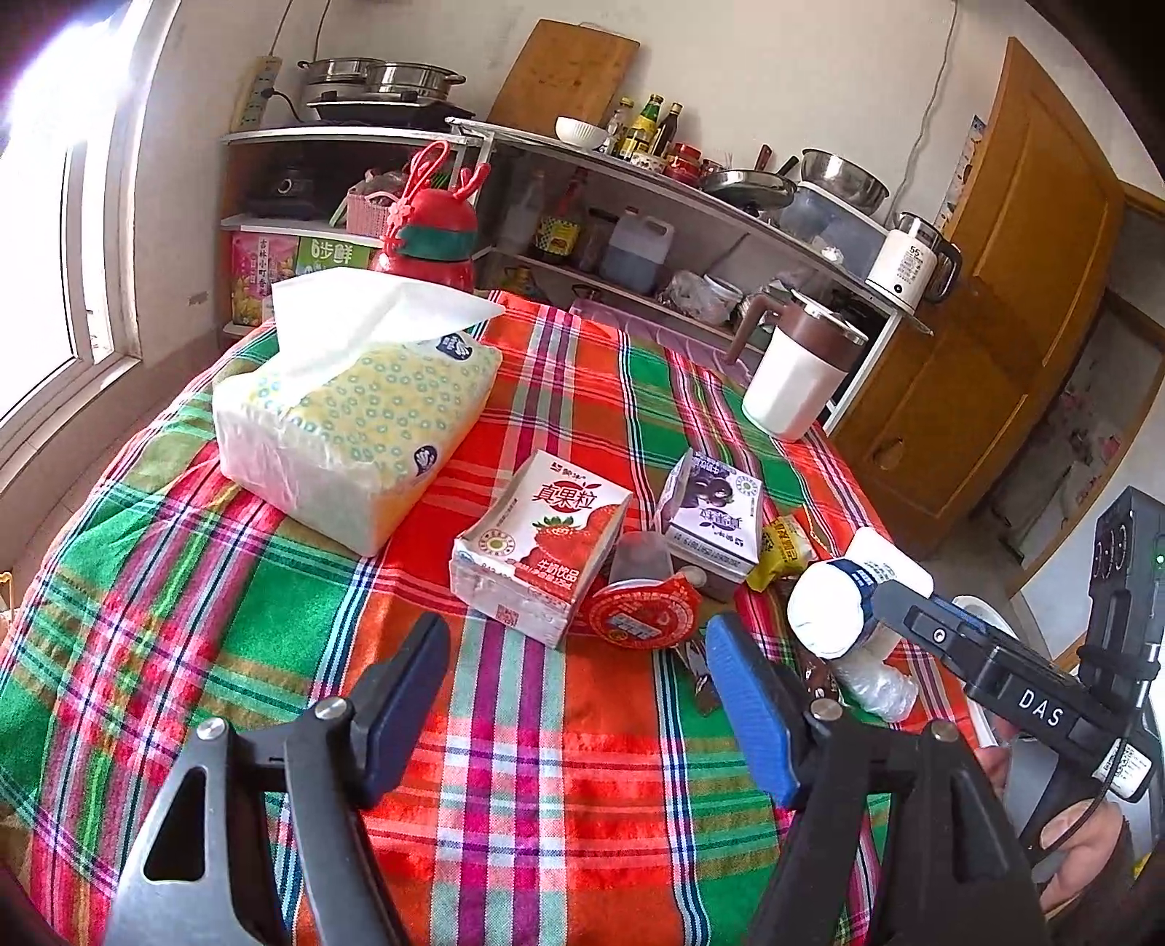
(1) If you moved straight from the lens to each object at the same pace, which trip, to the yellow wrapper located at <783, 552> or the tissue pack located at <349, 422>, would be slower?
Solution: The yellow wrapper.
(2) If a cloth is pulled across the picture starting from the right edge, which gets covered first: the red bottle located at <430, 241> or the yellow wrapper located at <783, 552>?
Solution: The yellow wrapper.
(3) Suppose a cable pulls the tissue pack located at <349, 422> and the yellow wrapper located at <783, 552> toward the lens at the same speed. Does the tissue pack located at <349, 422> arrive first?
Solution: Yes.
